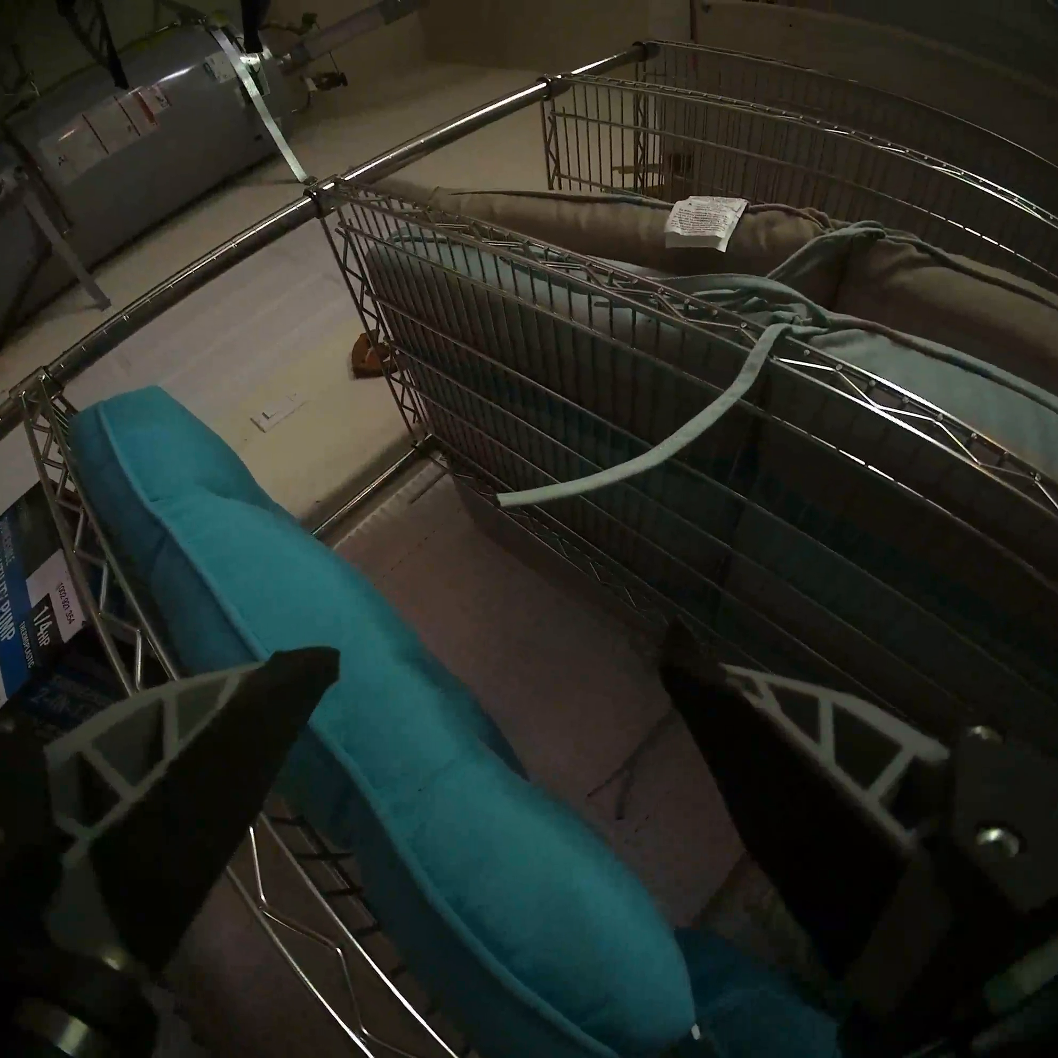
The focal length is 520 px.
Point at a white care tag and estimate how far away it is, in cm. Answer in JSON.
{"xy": [699, 222], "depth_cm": 38.3}
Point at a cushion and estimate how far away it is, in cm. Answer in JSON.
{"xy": [548, 953], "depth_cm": 16.1}
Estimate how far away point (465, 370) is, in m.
0.607
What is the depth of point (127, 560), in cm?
27.3
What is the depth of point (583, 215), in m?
0.481
